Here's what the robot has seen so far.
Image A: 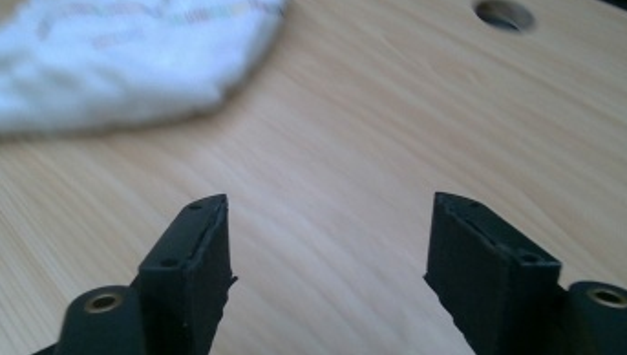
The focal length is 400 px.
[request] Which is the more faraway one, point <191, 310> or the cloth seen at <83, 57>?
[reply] cloth seen at <83, 57>
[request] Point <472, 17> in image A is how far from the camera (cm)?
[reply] 32.3
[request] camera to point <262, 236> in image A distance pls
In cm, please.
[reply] 18.9
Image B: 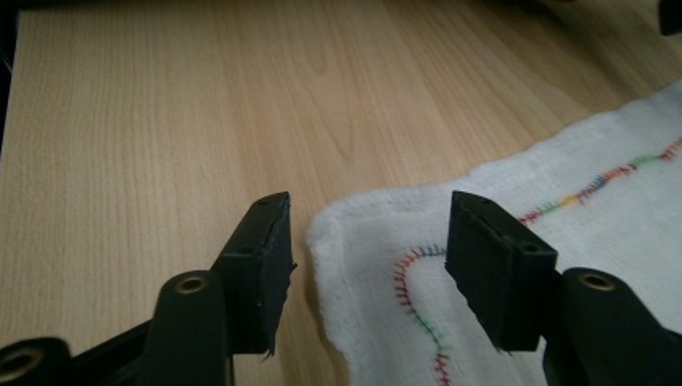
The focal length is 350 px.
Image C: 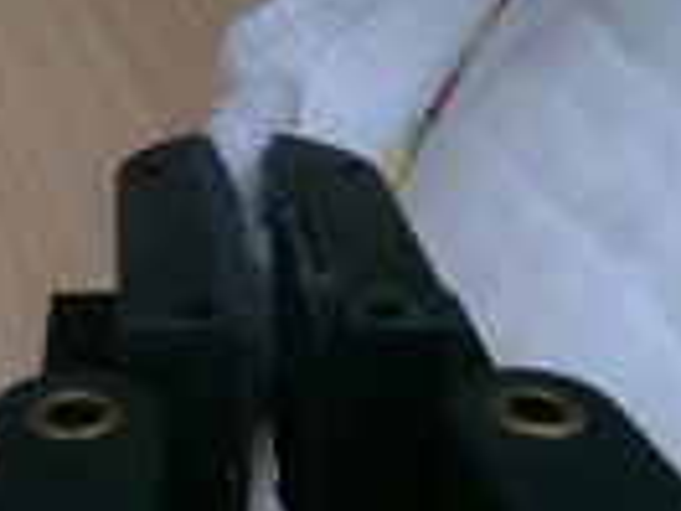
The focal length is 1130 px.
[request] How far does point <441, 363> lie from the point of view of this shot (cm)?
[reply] 7.9
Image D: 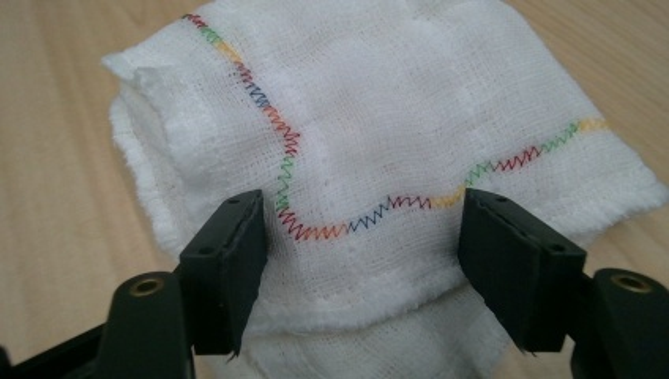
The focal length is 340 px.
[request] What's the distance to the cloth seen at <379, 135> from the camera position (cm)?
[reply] 9.9
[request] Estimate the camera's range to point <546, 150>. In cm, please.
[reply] 10.0
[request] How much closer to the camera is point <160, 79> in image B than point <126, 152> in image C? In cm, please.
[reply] 6.6
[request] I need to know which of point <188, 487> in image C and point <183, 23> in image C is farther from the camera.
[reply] point <183, 23> in image C
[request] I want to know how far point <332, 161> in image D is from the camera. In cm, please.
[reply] 9.6
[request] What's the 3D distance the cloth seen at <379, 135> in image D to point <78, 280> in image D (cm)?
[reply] 10.6
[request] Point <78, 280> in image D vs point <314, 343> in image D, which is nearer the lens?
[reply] point <314, 343> in image D
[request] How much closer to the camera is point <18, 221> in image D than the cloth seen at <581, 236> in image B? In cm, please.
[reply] 2.2
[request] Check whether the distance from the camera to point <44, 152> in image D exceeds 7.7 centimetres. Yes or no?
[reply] yes
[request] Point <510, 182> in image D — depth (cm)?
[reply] 9.8
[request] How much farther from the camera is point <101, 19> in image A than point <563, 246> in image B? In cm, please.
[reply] 11.9
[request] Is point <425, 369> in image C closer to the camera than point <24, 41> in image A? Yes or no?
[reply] yes
